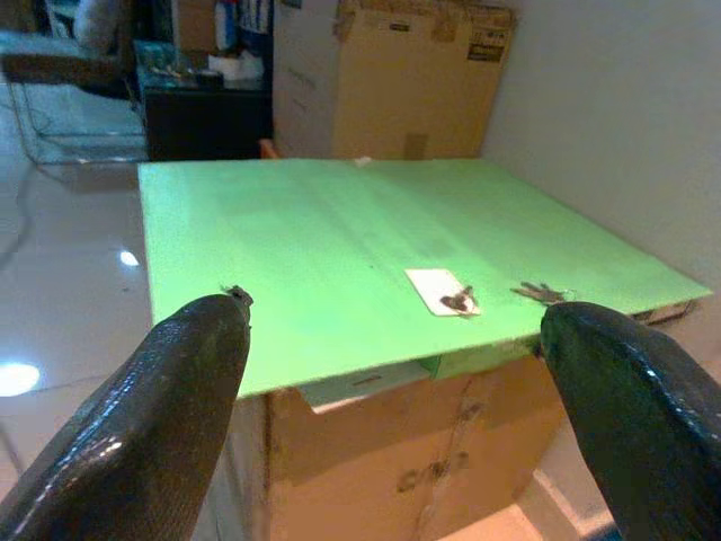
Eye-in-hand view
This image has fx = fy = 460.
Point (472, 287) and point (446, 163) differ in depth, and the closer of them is point (472, 287).
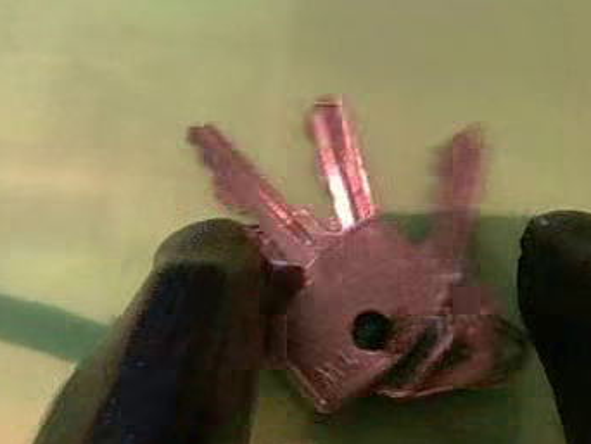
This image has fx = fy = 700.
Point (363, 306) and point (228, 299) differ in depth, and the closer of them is point (228, 299).
